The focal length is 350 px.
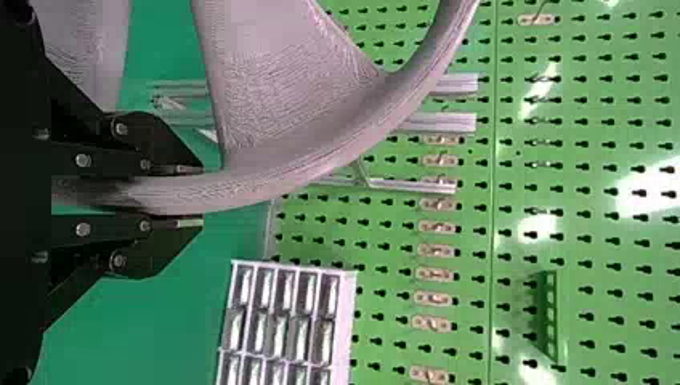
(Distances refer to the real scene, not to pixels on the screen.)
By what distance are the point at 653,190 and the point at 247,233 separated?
2.740 feet

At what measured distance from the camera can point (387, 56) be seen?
884mm

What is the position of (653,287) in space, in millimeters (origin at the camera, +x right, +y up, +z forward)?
(599, -177, 658)

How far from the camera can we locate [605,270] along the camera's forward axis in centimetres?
68.1

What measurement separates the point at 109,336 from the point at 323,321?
294mm

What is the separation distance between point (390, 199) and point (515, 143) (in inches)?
12.14

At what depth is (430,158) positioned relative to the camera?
0.809 m

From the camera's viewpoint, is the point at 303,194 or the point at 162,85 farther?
the point at 303,194

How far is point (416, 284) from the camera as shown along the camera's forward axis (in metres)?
0.679

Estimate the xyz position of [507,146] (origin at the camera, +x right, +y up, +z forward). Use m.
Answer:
(0.375, 0.111, 0.781)

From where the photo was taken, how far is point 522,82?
80.5 cm

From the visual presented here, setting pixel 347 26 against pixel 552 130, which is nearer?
pixel 552 130

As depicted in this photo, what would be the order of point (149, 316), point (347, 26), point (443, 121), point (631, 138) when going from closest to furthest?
point (443, 121), point (149, 316), point (631, 138), point (347, 26)

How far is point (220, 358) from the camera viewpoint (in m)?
0.589

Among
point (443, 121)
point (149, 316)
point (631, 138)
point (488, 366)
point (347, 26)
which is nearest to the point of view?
point (443, 121)

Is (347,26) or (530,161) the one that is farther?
(347,26)

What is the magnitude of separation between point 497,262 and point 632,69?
1.782ft

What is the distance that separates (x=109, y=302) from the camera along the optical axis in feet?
1.264

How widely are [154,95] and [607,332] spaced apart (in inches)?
32.60

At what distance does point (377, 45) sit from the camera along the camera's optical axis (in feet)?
2.967

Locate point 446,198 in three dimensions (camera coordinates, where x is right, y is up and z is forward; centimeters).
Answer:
(23.7, -0.5, 78.4)

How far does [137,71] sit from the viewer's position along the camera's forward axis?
0.417 metres

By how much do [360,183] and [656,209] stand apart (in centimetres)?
60.9
